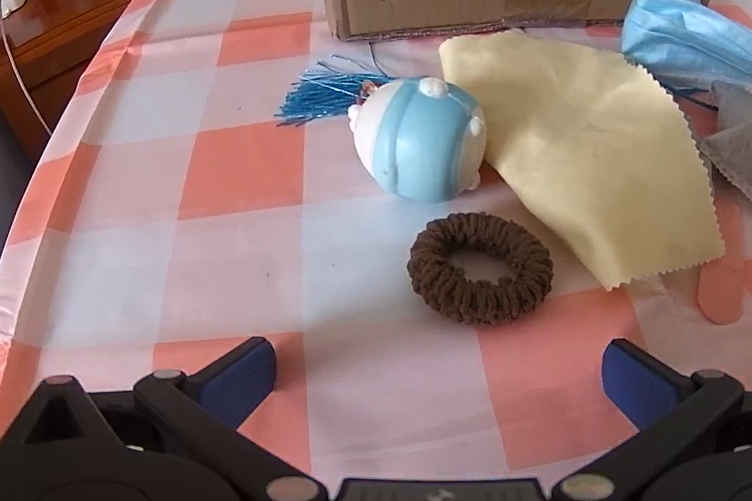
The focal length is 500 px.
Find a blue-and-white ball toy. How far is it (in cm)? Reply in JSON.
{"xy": [419, 144], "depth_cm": 16.2}
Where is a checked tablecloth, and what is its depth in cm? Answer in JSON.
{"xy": [191, 189], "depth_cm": 19.4}
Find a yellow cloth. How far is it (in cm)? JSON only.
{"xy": [587, 150], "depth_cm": 17.3}
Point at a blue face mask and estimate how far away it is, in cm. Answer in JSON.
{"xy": [701, 42], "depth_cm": 20.9}
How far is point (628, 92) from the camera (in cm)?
19.3
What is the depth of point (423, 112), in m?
0.161
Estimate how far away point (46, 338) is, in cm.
14.3
